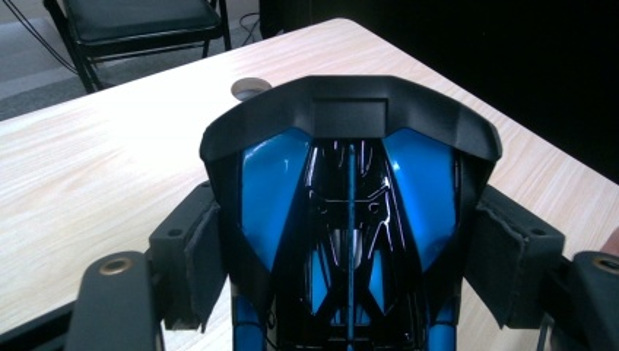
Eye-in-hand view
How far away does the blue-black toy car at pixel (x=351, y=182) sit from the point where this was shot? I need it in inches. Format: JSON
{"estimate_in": 2.7}
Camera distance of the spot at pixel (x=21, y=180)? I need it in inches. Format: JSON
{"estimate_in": 10.3}
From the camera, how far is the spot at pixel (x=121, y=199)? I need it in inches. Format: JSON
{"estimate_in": 10.4}
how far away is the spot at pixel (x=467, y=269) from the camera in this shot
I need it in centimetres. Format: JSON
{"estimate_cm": 7.8}
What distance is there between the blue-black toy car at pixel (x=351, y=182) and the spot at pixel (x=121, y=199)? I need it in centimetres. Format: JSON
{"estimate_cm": 25.7}
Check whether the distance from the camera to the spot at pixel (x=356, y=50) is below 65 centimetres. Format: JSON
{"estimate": true}
